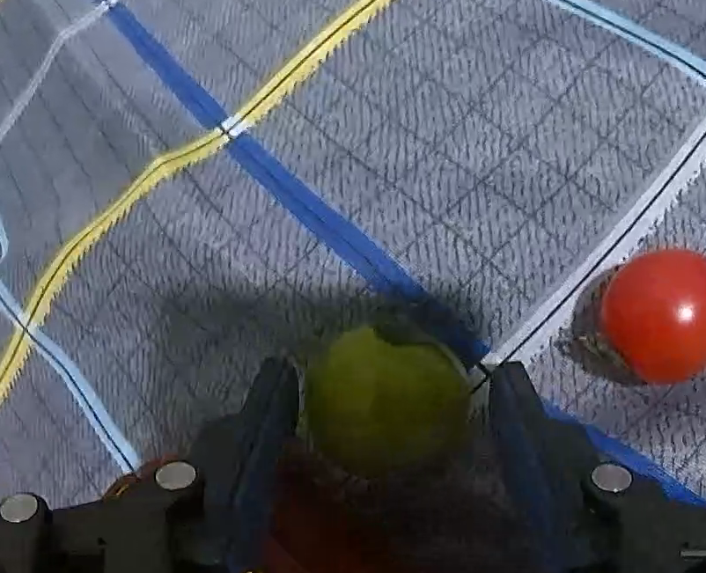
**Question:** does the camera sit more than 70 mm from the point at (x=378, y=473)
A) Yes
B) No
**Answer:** A

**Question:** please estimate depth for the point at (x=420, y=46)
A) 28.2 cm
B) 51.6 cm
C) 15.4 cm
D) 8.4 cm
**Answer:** C

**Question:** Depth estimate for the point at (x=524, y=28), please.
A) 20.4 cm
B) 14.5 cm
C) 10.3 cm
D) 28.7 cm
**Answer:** B

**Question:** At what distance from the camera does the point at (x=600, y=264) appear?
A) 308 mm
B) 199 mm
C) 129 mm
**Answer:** C

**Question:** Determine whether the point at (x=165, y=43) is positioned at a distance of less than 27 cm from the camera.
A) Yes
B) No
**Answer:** A

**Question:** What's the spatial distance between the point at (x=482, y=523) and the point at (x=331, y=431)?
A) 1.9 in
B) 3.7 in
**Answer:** A

